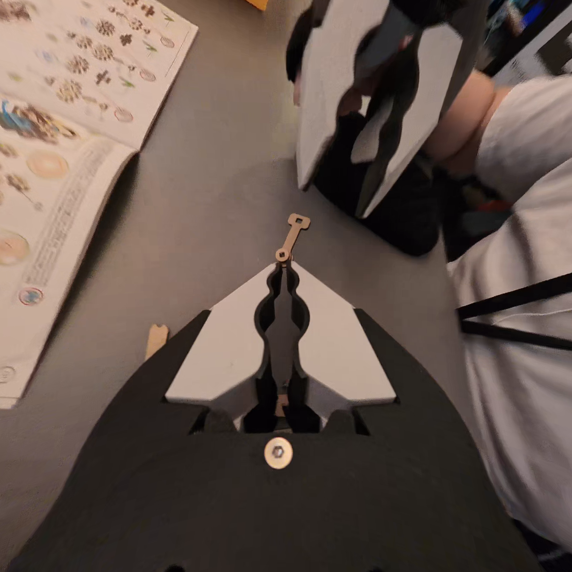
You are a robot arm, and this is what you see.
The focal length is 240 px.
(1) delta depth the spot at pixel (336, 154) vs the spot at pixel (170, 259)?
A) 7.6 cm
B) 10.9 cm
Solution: A
